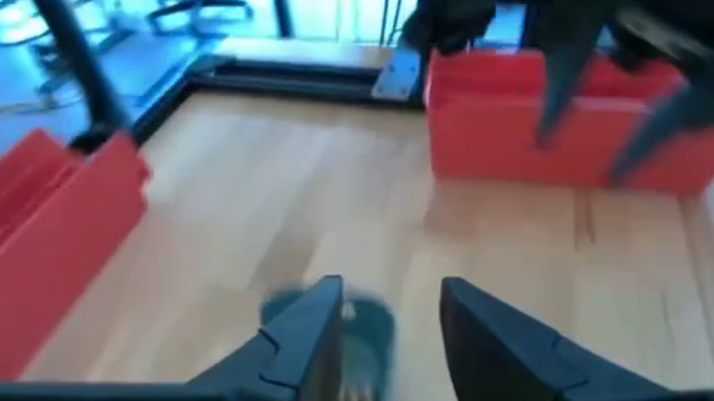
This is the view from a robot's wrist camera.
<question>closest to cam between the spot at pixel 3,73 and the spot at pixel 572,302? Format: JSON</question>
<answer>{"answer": "spot at pixel 572,302"}</answer>
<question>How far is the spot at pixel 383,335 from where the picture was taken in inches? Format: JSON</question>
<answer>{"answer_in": 13.0}</answer>
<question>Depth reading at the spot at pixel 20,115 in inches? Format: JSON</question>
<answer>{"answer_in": 94.6}</answer>
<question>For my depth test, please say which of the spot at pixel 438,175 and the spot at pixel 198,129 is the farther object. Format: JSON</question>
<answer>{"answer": "spot at pixel 198,129"}</answer>
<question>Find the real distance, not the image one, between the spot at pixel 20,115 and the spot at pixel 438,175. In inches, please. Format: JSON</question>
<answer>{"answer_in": 105.9}</answer>
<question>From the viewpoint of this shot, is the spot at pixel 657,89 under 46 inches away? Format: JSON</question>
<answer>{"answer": true}</answer>
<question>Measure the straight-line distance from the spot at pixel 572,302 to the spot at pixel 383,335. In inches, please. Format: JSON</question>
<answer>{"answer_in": 7.0}</answer>
